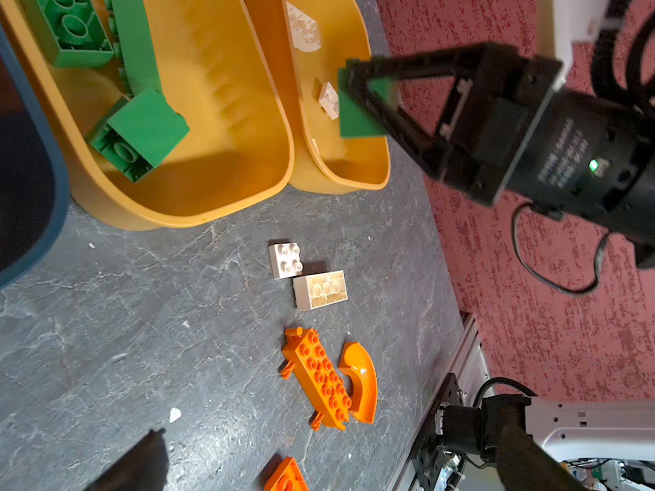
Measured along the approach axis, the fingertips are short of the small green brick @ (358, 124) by 17.4cm.
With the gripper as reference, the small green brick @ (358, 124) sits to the right.
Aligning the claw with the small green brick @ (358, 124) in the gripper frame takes 1.7cm right and 6.0cm up.
